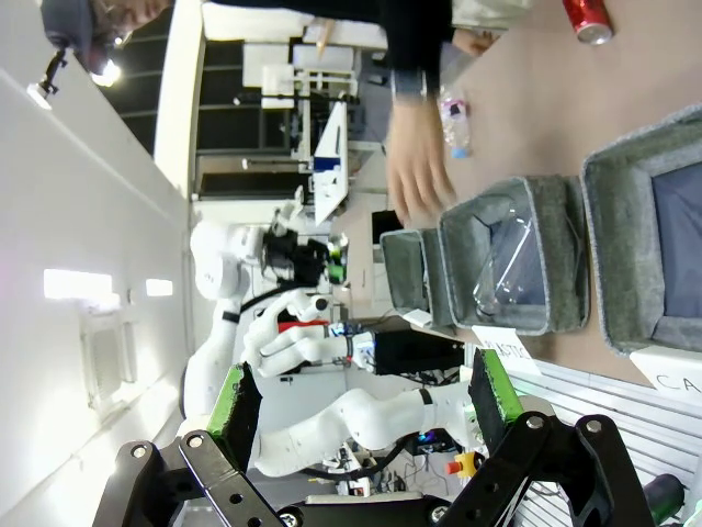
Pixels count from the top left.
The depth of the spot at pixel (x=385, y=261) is 1.099 meters.
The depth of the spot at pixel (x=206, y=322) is 4.972 meters.
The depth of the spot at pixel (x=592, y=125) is 0.461 meters.
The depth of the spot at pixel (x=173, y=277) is 4.277 meters.
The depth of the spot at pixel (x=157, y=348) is 3.585 meters.
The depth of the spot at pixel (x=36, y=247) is 1.742 meters.
